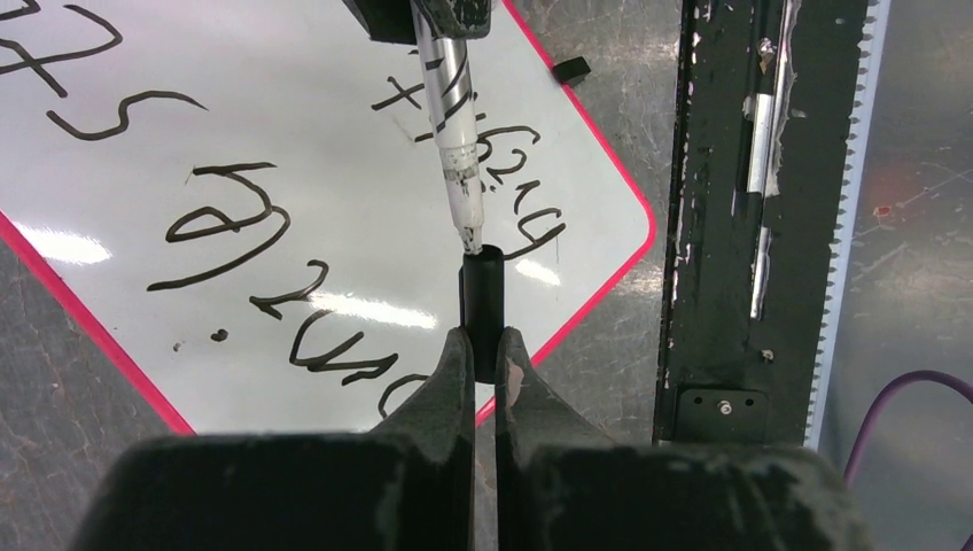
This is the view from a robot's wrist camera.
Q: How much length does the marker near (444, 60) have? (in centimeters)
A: 5.1 cm
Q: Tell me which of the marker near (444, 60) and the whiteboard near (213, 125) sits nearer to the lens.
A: The marker
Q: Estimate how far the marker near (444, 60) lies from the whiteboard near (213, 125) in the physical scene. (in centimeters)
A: 18.5 cm
